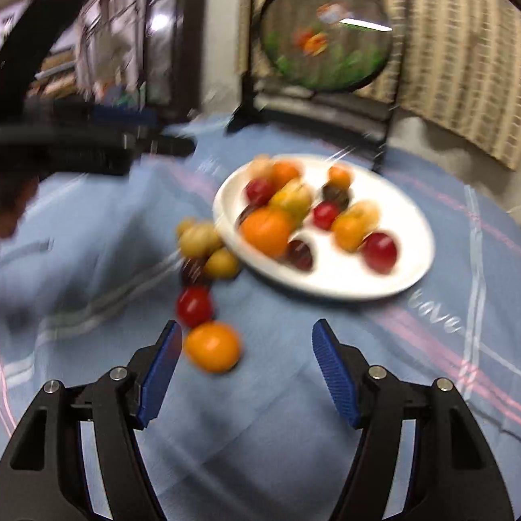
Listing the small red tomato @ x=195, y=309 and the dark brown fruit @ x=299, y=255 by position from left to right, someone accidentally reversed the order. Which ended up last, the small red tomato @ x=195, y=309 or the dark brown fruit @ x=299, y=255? the small red tomato
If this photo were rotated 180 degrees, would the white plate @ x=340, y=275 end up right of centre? no
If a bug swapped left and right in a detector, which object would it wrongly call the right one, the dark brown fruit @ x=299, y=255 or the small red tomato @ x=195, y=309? the small red tomato
